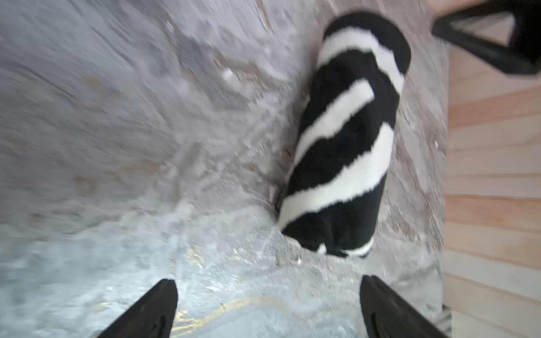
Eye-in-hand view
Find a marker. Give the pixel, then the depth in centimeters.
No marker in this image.

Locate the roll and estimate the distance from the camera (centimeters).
(343, 135), 20.7 centimeters

